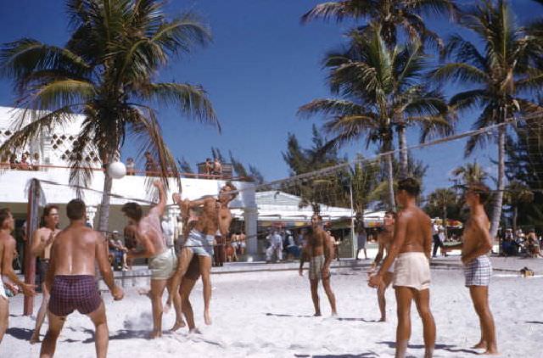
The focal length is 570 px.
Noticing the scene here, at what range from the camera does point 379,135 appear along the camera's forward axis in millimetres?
17688

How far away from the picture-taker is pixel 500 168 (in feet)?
41.1

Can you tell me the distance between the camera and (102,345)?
4215mm

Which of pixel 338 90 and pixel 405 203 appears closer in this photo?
pixel 405 203

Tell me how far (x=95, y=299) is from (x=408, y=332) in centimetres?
240

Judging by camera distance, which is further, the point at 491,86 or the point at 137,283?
the point at 491,86

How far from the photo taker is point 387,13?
18.2 m

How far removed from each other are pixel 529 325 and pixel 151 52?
32.2ft

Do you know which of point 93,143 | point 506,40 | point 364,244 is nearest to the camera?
point 93,143

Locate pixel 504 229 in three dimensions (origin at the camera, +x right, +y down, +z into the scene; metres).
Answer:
(10.06, 2.18, 24.52)

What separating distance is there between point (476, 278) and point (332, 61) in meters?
14.0

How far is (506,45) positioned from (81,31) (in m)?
12.3

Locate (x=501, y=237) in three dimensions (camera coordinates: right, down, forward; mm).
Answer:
(9692, 2445, 23875)

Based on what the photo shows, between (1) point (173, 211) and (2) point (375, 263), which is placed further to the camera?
(1) point (173, 211)

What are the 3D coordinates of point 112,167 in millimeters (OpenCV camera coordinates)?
(-3134, -226, 11180)

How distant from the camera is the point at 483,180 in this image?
7.43 metres

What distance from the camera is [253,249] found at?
22125 millimetres

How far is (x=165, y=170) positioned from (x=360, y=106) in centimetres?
772

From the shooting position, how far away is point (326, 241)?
25.0 feet

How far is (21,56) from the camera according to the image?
41.7 feet

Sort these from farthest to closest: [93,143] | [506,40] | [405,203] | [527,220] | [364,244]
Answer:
[527,220] > [364,244] > [506,40] > [93,143] > [405,203]

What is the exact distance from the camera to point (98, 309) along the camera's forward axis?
13.9 ft

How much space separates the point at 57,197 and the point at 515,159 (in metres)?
13.5
